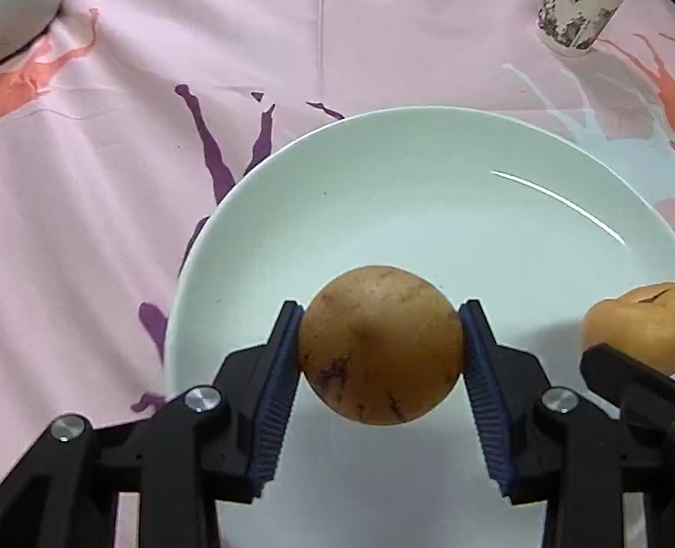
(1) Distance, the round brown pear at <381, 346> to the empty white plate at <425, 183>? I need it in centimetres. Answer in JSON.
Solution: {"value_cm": 15.0}
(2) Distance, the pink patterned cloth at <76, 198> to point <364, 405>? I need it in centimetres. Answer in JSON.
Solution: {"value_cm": 20.9}
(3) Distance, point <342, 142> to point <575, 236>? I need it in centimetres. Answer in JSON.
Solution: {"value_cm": 13.6}
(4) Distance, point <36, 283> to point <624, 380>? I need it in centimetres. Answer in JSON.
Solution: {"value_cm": 25.9}
